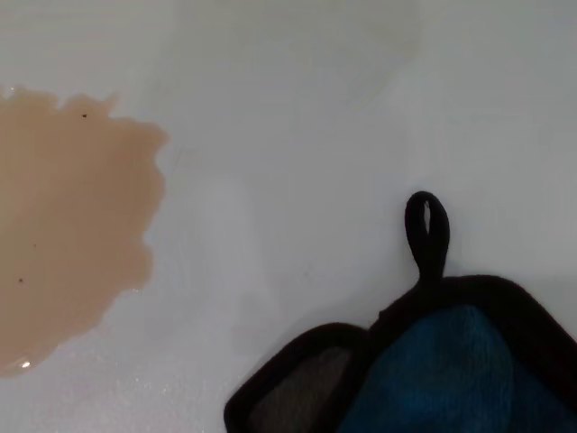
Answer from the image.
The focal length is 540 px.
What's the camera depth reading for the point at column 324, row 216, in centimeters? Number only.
21.7
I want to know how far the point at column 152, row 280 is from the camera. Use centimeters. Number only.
21.2
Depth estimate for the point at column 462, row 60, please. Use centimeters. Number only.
23.2
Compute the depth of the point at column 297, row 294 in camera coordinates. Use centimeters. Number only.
21.1
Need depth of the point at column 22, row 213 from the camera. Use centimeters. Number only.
21.8
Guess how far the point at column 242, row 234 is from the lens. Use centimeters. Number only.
21.5
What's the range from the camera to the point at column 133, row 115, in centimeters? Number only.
22.5
